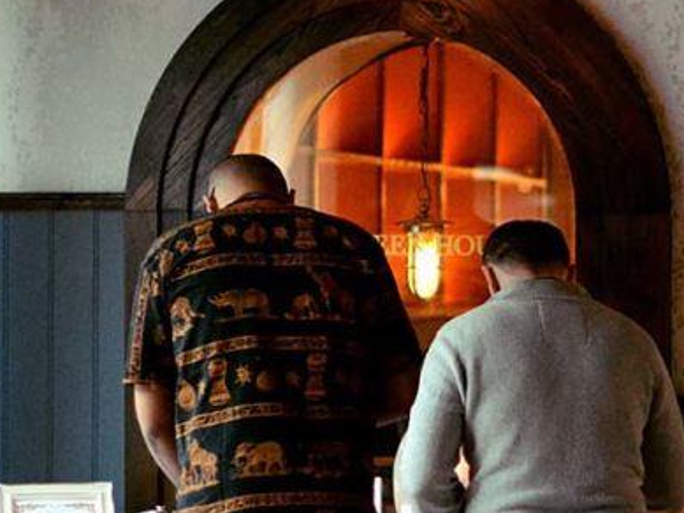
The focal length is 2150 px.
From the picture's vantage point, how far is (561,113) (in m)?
6.09

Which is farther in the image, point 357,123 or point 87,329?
point 357,123

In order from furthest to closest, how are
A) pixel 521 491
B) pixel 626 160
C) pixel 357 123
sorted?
pixel 357 123
pixel 626 160
pixel 521 491

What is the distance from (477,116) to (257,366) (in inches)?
194

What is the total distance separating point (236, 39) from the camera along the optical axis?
631 cm

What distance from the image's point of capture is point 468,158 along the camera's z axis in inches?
354

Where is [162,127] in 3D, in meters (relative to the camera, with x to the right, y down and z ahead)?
(-0.52, -0.37, 6.34)

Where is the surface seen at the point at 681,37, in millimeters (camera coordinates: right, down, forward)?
(960, -621, 6076)

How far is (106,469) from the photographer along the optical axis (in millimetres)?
6356

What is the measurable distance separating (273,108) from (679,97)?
1483 millimetres

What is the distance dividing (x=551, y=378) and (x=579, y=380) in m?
0.05

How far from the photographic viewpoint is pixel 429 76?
883 centimetres

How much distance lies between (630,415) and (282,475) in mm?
682

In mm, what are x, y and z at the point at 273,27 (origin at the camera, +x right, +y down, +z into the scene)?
(-196, -661, 6283)

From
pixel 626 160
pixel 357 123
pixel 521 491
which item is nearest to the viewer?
pixel 521 491

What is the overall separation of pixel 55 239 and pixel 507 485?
2646 millimetres

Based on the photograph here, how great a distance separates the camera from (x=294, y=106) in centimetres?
712

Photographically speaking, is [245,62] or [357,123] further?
[357,123]

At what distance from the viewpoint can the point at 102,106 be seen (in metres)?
6.43

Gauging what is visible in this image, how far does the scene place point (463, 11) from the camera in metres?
6.18

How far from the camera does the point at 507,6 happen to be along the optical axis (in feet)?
20.2

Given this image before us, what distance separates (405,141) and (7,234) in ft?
8.86

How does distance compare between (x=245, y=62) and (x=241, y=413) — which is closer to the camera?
(x=241, y=413)
